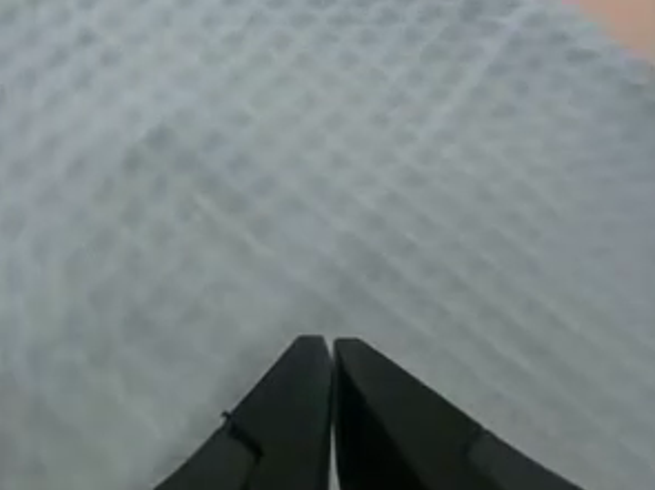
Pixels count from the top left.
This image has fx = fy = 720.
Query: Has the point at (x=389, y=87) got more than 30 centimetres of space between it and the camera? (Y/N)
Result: N
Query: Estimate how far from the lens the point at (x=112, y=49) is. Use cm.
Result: About 14.4 centimetres from the camera.
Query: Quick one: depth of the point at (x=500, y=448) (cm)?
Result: The depth is 7.2 centimetres.
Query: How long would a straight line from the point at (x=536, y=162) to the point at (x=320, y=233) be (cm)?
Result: 5.7 centimetres or so.
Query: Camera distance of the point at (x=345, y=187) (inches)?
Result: It's 5.9 inches away.
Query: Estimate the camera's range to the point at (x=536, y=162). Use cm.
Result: It's 16.8 centimetres away.
